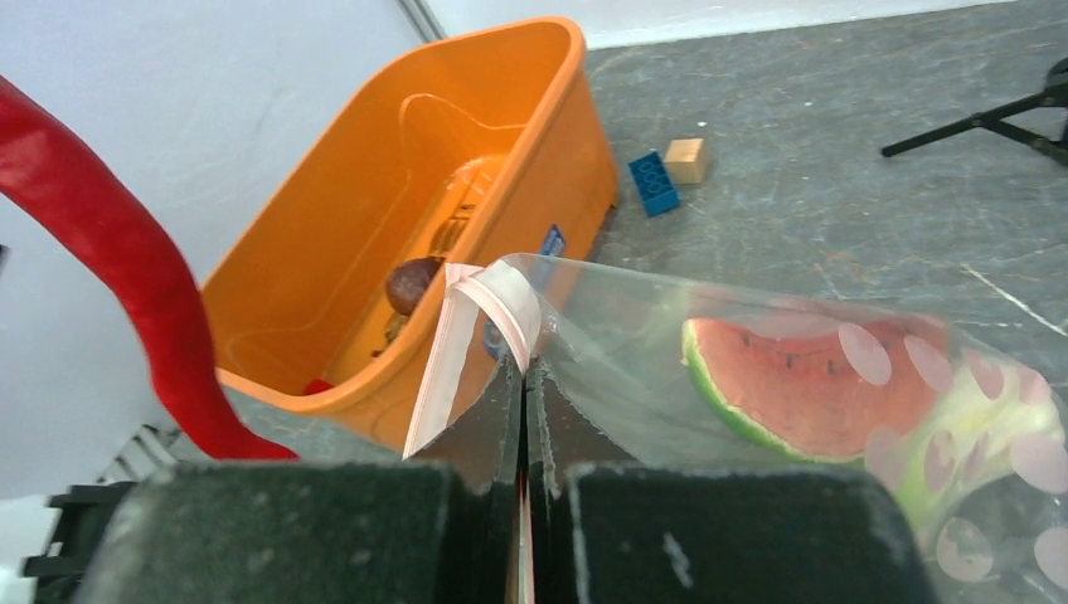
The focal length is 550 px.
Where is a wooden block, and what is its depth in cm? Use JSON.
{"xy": [687, 159], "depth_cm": 48.9}
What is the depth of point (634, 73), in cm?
65.6
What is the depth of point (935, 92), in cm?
44.6
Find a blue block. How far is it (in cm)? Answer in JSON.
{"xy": [653, 178], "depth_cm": 51.0}
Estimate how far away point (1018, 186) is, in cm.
37.3
